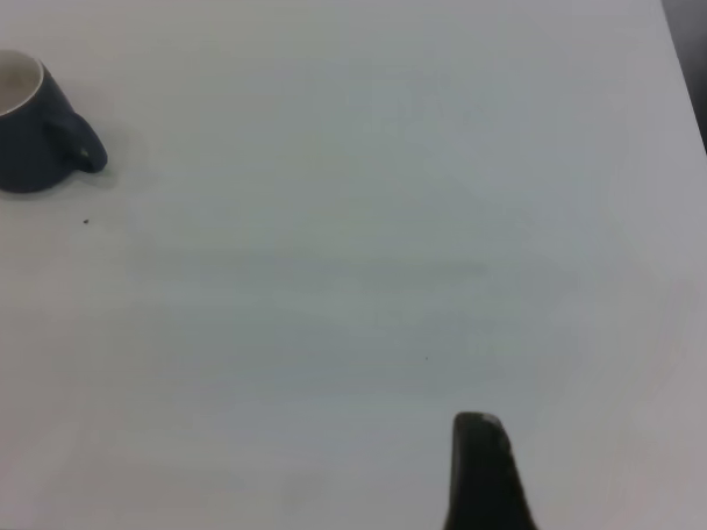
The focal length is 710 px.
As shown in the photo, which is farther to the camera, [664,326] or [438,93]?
[438,93]

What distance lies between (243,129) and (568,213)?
28.5 cm

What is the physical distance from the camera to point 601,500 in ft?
1.49

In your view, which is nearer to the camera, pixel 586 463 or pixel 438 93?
pixel 586 463

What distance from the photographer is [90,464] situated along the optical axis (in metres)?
0.47

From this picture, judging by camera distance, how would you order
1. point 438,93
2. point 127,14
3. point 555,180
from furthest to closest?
point 127,14
point 438,93
point 555,180

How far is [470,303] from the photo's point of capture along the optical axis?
529mm

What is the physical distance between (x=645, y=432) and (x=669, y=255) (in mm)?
149

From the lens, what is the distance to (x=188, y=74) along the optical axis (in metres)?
0.66

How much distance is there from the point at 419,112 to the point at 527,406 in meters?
0.28

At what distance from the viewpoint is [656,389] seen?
1.615ft

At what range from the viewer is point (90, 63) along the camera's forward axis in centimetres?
66.9

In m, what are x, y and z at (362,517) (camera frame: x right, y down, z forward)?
(0.005, 0.160, 0.449)

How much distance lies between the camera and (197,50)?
678 mm

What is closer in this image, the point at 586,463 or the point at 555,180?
the point at 586,463

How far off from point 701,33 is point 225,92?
22.37 inches

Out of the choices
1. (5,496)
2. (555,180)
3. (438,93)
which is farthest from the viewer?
(438,93)

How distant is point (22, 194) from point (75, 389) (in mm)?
190

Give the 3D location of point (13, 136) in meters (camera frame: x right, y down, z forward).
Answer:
(-0.254, -0.096, 0.529)

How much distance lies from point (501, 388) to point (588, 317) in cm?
8.9

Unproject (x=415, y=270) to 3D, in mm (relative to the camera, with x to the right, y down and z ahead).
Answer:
(48, 4, 545)

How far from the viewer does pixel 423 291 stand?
1.757ft

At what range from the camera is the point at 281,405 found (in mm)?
488
